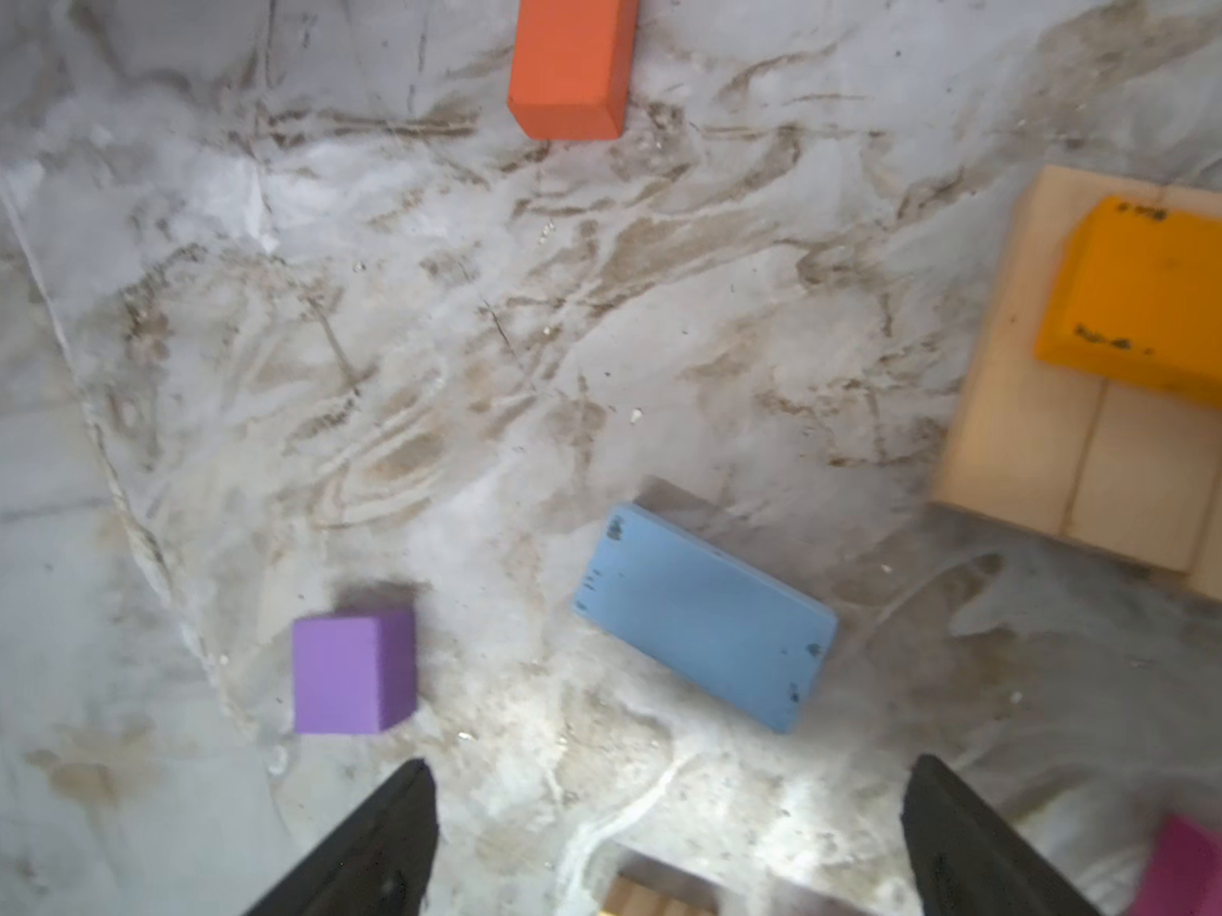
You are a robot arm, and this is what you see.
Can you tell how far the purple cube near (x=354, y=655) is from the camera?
Its depth is about 15.0 cm.
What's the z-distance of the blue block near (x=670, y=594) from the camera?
I'd say 13.3 cm.
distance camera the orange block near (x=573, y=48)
The camera is 14.6 cm from the orange block near (x=573, y=48).
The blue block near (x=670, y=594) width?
Around 2.9 cm, I'd say.
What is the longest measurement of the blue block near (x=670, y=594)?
around 6.0 cm
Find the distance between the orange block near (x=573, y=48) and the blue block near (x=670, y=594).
approx 13.8 cm
